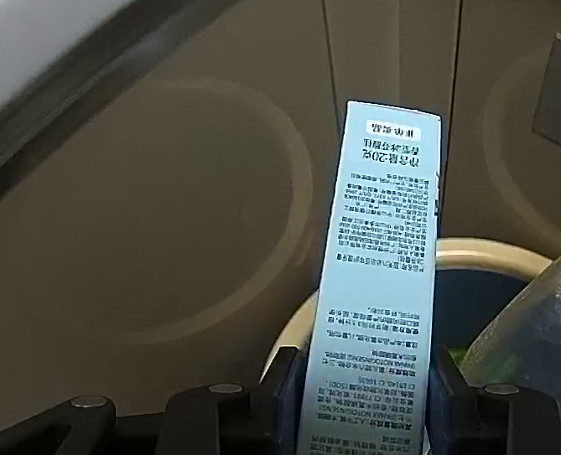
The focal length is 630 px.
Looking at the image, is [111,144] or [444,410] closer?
[444,410]

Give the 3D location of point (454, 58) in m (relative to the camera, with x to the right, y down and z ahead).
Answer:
(0.112, -0.111, 0.386)

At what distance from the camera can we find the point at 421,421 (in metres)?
0.134

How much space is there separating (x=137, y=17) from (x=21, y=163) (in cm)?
7.3

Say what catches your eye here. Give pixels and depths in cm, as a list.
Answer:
- round cream-rimmed bin (488,250): 47.2 cm
- tall pale-blue box (375,314): 14.7 cm

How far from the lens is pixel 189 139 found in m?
0.300

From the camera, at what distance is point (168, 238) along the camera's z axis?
1.070 feet

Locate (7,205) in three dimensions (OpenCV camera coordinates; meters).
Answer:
(-0.109, -0.008, 0.233)

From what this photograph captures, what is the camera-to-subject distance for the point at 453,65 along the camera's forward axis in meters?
0.392

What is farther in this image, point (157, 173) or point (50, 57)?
point (157, 173)

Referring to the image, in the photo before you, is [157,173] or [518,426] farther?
[157,173]

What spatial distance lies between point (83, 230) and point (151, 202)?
0.040m

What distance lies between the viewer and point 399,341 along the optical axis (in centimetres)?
14.3

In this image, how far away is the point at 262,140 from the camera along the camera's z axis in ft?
1.146

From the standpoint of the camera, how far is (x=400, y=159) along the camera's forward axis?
0.171m

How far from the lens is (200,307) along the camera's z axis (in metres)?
0.383

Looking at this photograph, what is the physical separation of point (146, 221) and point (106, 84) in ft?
0.271

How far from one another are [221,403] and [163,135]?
0.650 ft
